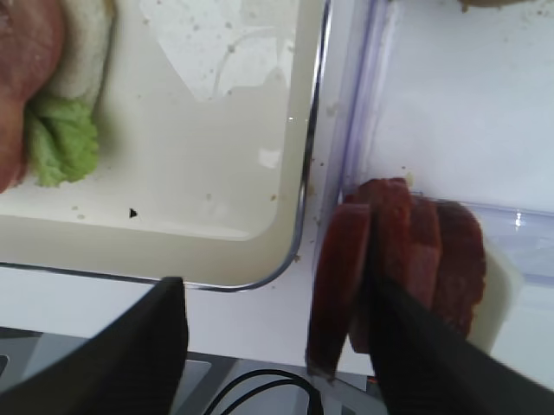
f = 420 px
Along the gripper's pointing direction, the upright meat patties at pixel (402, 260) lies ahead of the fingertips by 0.01 m.
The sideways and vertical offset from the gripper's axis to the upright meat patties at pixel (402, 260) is 0.04 m right and 0.01 m up.
